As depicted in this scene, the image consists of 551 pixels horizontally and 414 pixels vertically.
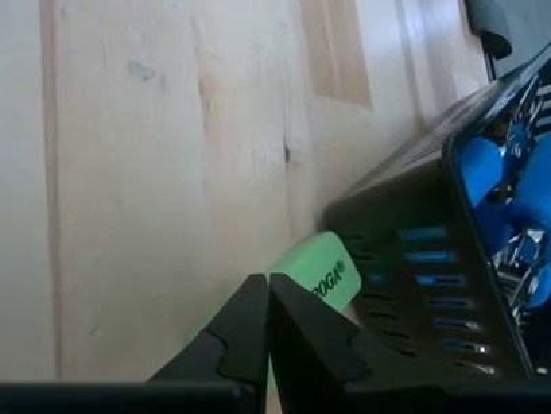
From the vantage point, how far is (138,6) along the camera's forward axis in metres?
0.118

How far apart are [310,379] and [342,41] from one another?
0.512ft

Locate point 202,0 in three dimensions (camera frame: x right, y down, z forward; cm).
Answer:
(-2.3, -6.5, 13.6)

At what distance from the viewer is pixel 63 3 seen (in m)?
0.102

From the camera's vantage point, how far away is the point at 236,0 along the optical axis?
0.483ft

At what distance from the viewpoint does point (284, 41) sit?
162mm

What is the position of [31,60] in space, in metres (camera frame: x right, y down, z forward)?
(-0.056, -0.034, 0.094)

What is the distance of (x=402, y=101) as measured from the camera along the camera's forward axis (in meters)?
0.217

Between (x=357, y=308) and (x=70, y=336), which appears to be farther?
(x=357, y=308)

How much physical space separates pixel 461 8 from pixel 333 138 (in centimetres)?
19.6

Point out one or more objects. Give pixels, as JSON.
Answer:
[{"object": "blue-handled scissor-like tools", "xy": [531, 185]}]

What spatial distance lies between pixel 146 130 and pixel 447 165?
0.080 m

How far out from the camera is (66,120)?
3.86 inches

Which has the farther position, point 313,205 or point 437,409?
point 313,205

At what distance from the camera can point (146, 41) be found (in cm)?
11.8

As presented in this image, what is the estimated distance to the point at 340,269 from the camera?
0.140m

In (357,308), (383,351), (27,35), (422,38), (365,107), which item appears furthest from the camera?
(422,38)

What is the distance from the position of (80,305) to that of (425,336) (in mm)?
104
